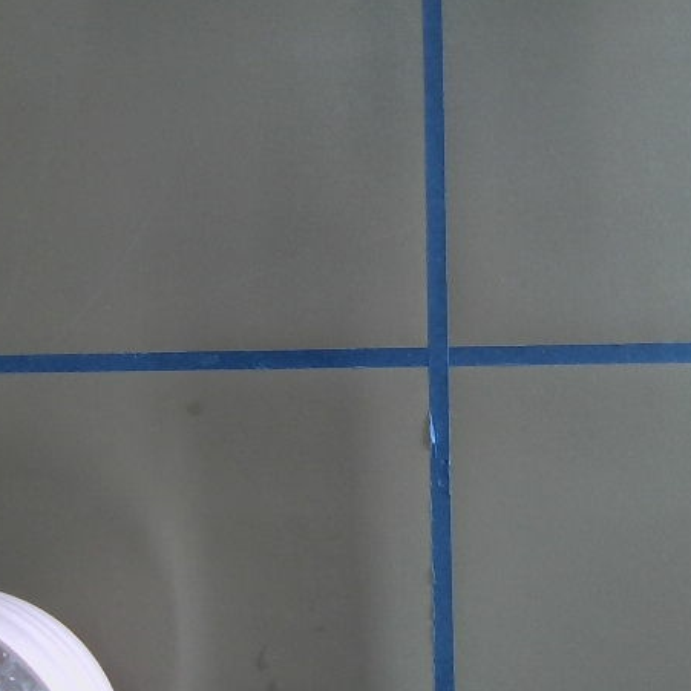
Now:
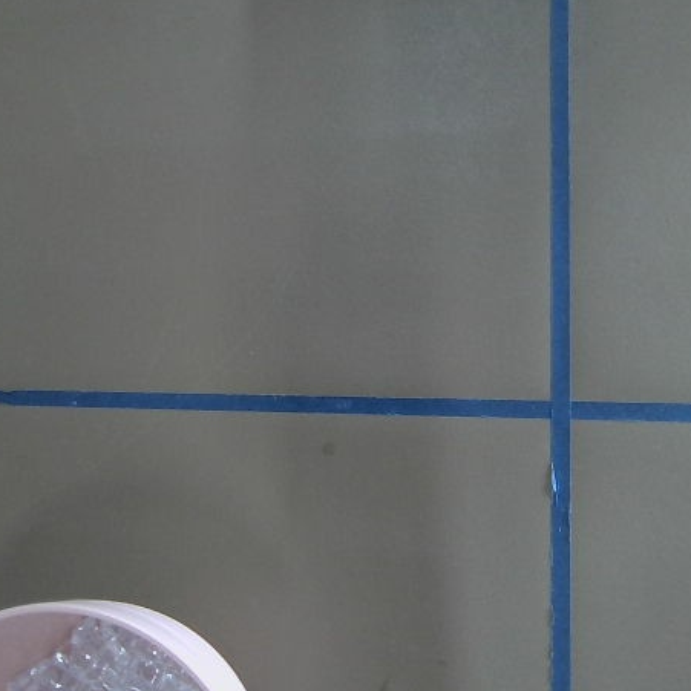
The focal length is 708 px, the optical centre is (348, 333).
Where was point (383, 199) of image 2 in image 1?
[246, 134]
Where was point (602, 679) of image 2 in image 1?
[486, 636]
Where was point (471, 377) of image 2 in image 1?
[344, 325]
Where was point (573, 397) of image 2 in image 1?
[451, 343]
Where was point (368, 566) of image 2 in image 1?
[240, 531]
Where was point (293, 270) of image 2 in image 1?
[150, 215]
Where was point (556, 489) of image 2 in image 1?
[435, 440]
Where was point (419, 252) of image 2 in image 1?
[285, 191]
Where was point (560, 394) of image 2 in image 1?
[437, 340]
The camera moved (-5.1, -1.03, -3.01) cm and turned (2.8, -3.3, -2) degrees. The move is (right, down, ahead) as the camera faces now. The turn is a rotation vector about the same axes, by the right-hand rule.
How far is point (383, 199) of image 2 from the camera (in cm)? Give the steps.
In image 1: (246, 134)
Lens distortion: small
With the camera's turn undone = (246, 134) rotated by (-2.8, 3.3, 2) degrees = (295, 169)
Parallax in x = 295 - 383 = -88 px
Pixels from centre = 295 - 348 = -53 px
Depth = (focal length × move right - pixels from centre × move ahead) / parallax = (708 × (-5.1) - (-53) × (-3.01)) / (-88) = (-3610.8 - 159.53) / (-88) = -3770.33 / (-88) = 42.8 cm
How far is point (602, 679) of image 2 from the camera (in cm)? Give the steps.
In image 1: (486, 636)
Lens distortion: small
With the camera's turn undone = (486, 636) rotated by (-2.8, 3.3, 2) degrees = (521, 688)
Parallax in x = 521 - 602 = -81 px
Pixels from centre = 521 - 348 = 173 px
Depth = (focal length × move right - pixels from centre × move ahead) / parallax = (708 × (-5.1) - 173 × (-3.01)) / (-81) = (-3610.8 - (-520.73)) / (-81) = -3090.07 / (-81) = 38.1 cm
